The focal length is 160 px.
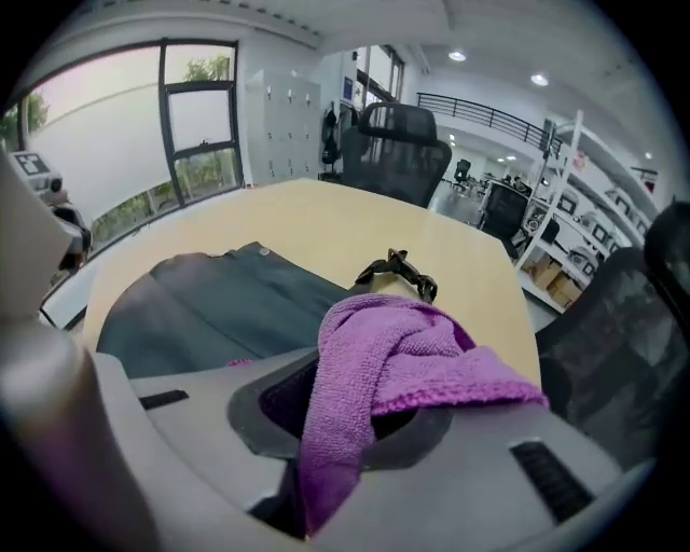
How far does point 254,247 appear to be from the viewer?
280 mm

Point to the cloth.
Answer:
[395, 356]

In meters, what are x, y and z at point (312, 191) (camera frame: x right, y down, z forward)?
(-0.132, -0.346, 0.651)

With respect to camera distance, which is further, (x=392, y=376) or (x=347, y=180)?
(x=347, y=180)

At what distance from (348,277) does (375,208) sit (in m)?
0.373

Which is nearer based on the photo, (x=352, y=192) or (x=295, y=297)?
(x=295, y=297)

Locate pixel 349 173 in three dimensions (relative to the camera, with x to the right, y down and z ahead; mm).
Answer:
(34, -498, 747)

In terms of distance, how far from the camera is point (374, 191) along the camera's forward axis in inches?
29.39

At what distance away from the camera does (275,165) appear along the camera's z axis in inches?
67.88

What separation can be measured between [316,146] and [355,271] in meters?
2.577

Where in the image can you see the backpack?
(210,307)

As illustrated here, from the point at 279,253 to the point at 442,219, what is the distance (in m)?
0.575

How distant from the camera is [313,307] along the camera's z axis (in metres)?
0.193

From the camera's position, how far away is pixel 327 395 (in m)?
0.068

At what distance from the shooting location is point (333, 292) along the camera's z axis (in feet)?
0.698

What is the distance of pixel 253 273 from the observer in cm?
21.7

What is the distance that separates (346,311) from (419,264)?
0.251 m

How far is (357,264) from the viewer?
28.5 cm

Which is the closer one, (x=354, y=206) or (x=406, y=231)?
(x=406, y=231)
